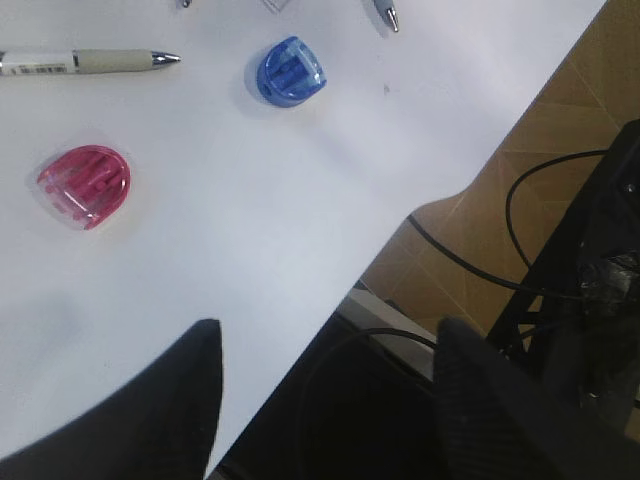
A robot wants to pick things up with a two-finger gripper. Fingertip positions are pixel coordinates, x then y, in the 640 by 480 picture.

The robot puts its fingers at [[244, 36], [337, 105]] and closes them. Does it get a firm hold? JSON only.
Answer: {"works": true}

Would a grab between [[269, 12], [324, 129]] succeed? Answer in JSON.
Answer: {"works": true}

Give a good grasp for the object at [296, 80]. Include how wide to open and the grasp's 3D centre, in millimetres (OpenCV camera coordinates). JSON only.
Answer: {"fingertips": [[253, 41], [318, 114]], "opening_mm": 60, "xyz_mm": [-22, -92, 313]}

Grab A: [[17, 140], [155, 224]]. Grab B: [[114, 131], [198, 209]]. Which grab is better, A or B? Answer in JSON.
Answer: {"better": "A", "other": "slips"}

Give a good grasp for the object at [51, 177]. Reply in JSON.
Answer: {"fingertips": [[17, 192], [149, 180]]}

